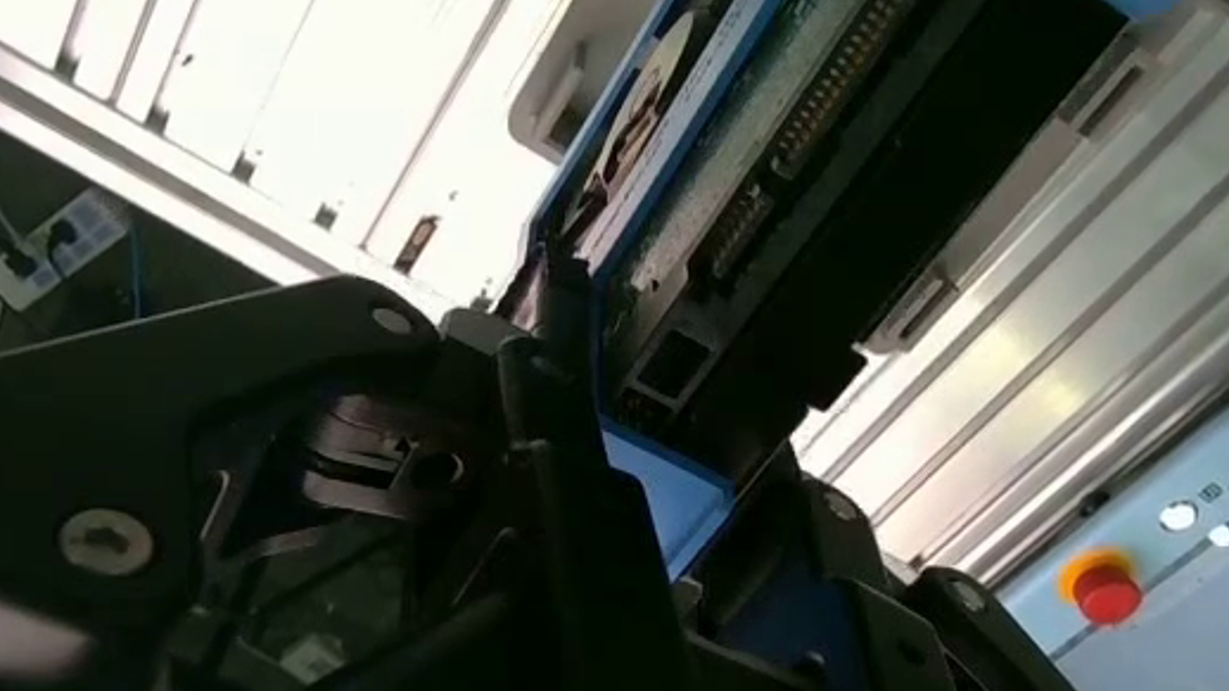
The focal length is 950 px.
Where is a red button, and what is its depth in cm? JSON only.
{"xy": [1109, 592], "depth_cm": 45.9}
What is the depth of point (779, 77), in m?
0.121
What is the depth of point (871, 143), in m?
0.109
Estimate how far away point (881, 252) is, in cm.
11.5
